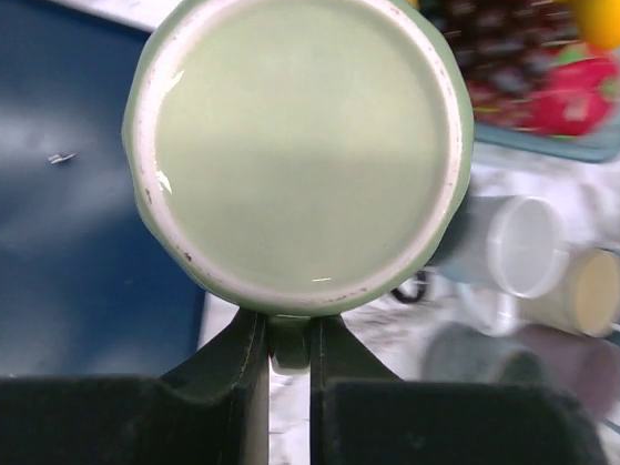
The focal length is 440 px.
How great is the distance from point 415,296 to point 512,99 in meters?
0.198

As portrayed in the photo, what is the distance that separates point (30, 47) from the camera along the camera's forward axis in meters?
0.294

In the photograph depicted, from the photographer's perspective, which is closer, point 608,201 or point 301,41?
point 301,41

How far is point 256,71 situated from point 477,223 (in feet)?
1.064

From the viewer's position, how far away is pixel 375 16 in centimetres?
9.0

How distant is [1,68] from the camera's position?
28.8 centimetres

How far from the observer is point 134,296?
12.83 inches

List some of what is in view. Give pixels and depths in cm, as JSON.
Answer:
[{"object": "mug", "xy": [300, 140], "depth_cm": 9.3}]

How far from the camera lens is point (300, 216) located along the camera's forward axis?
0.316 feet

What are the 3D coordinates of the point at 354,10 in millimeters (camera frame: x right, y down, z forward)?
(9, -46, 90)

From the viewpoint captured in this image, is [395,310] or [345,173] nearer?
[345,173]

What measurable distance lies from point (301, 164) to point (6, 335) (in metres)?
0.300

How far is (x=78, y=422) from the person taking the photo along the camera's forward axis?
0.105 ft

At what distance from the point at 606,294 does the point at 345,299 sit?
45.0 centimetres

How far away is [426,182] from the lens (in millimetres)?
95

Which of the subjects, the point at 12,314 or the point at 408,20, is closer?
the point at 408,20

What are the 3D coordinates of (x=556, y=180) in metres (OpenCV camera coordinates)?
(0.288, -0.061, 0.505)

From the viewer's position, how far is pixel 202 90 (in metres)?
0.091
